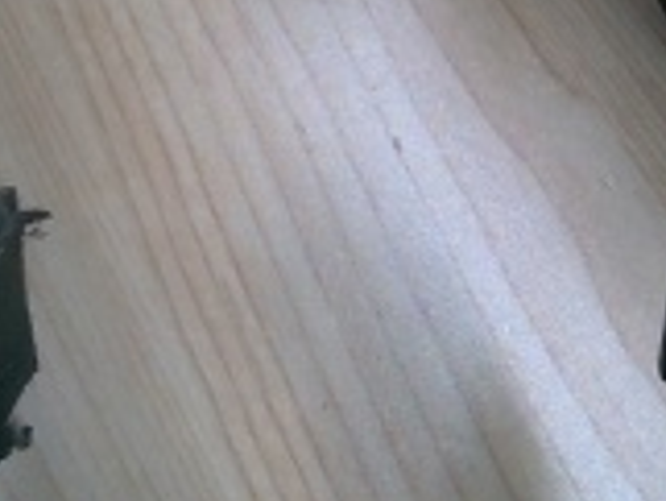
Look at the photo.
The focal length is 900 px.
How far away from the viewer does the spot at x=105, y=395 sit in cm? Roughly is fine.
=> 15 cm
depth from camera for the spot at x=543, y=188
Answer in cm. Roughly is fine.
=> 16 cm
Tell me the distance between the spot at x=68, y=213 and the spot at x=179, y=436. Answer in cm. Roughly is fine.
=> 4 cm
